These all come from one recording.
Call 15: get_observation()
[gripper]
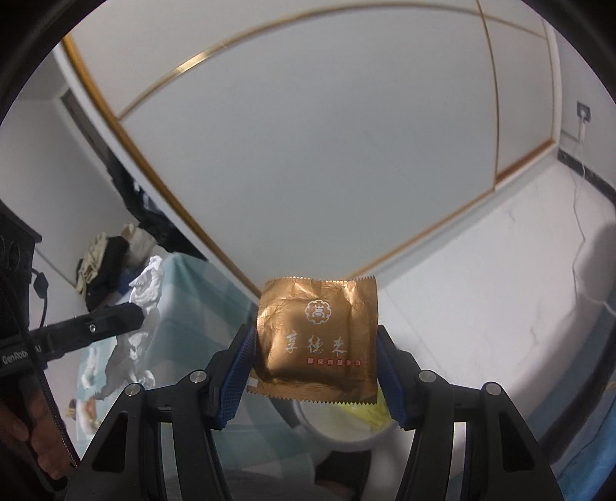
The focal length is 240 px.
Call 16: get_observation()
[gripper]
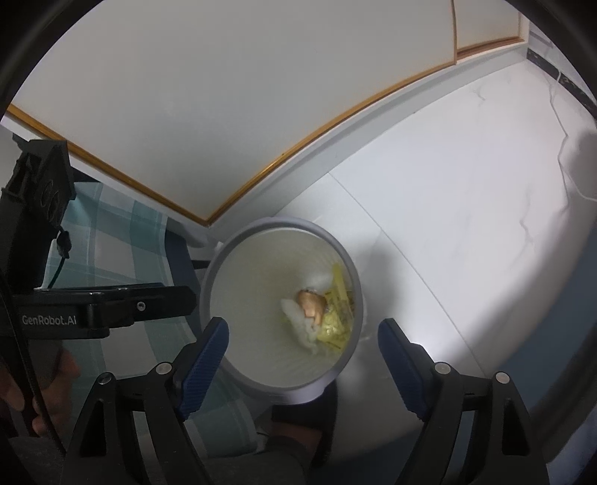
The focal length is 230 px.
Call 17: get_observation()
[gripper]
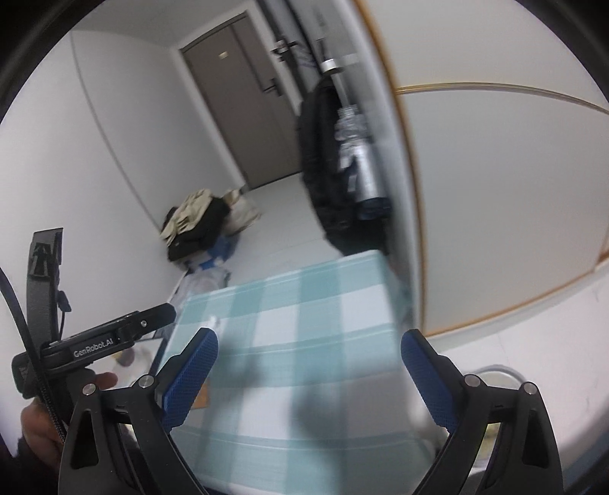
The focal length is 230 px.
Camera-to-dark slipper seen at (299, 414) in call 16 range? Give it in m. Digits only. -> 0.335
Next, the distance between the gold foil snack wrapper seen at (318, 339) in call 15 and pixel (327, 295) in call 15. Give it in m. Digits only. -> 0.023
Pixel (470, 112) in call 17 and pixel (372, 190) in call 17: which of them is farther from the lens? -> pixel (372, 190) in call 17
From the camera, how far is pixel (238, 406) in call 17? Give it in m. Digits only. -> 0.277
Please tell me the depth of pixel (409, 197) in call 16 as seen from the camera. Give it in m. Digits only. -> 0.443
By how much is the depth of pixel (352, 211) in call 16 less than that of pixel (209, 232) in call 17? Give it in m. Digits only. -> 0.770
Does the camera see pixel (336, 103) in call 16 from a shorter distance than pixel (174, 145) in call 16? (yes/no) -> No
